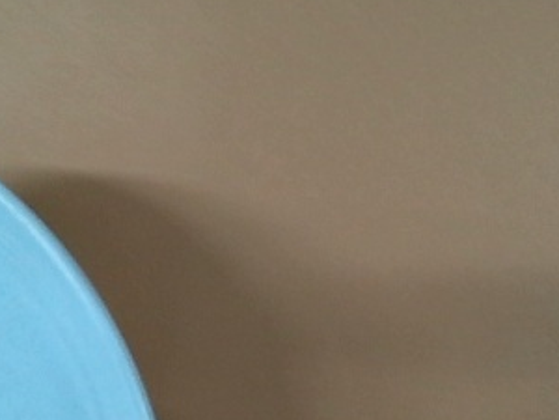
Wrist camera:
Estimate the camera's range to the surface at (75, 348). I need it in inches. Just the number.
6.3
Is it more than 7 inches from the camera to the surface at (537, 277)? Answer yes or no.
Yes.
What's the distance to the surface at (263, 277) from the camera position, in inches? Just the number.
9.7
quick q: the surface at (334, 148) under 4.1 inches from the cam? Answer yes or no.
No.
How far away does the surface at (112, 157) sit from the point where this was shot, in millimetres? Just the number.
247
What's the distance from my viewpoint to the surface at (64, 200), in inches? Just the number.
9.8
